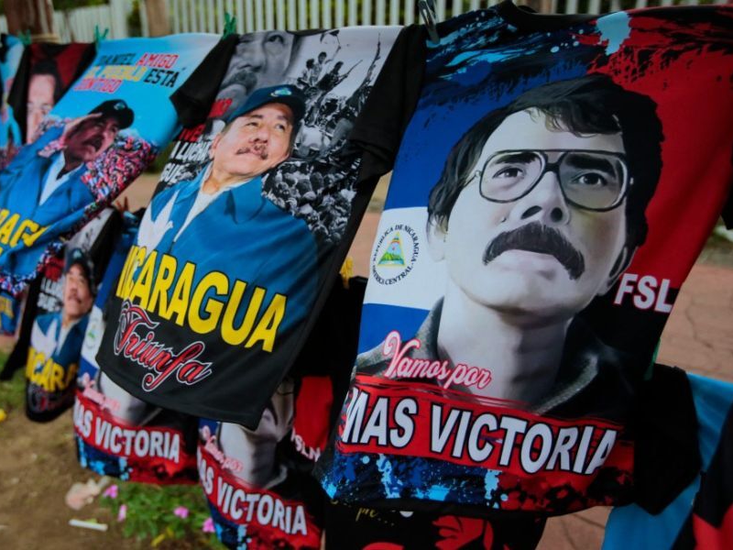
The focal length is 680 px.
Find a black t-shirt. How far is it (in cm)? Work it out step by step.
Pixel: (246, 221)
Opposite edges: (174, 409), (328, 30)
Apparent size = sqrt((328 - 174)^2 + (409 - 30)^2) = 409 px
Physical size ≈ 57.8 cm
Distance = focal length * physical size / apparent size = 680 * 57.8 / 409 = 96.1 cm
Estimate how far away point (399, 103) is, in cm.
89.9
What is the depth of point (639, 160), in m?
0.74
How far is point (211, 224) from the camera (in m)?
0.97
